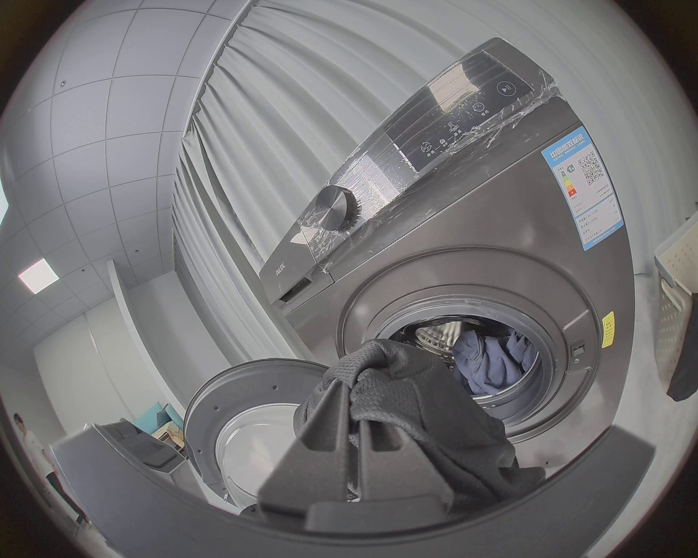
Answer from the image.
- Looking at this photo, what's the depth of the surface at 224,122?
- 39.4 inches
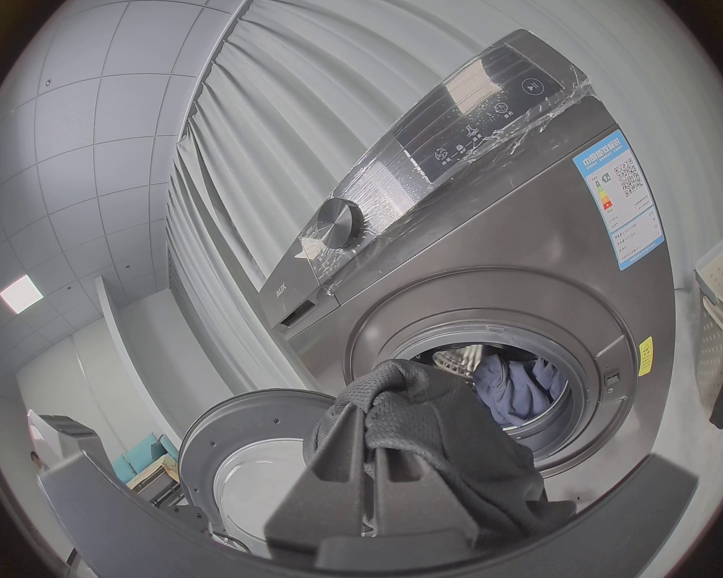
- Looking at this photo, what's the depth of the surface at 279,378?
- 56.5 inches
